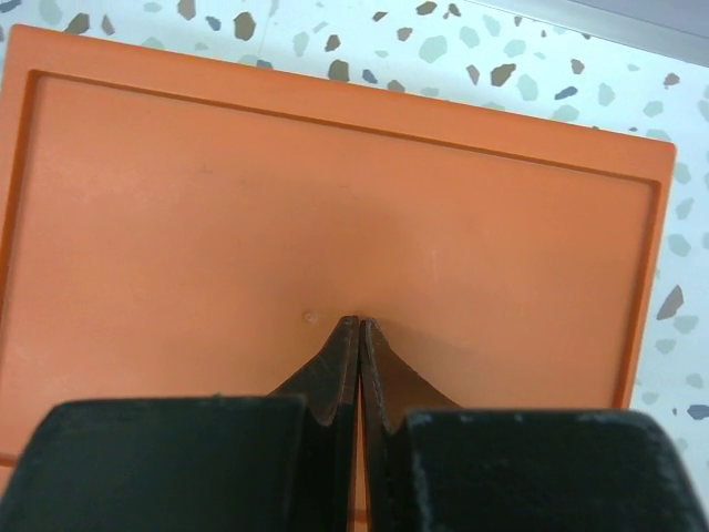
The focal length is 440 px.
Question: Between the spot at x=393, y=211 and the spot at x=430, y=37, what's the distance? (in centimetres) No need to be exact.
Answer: 20 centimetres.

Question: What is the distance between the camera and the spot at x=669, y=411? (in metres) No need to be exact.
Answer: 0.30 metres.

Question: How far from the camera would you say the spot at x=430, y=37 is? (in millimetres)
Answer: 294 millimetres.

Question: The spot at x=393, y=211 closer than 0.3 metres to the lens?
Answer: Yep.

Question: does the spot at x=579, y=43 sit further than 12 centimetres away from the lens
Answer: Yep.

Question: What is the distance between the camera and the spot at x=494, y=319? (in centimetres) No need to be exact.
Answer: 16 centimetres.

